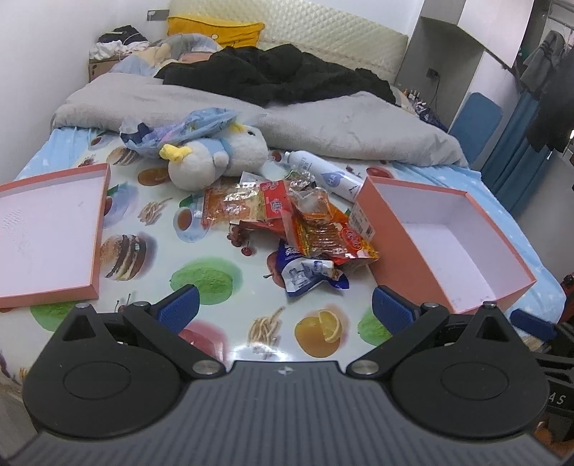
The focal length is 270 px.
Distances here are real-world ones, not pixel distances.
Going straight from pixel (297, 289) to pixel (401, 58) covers 219.3 cm.
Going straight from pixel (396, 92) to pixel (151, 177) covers 169.1 cm.
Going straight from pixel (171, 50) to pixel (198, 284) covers 132.4 cm.
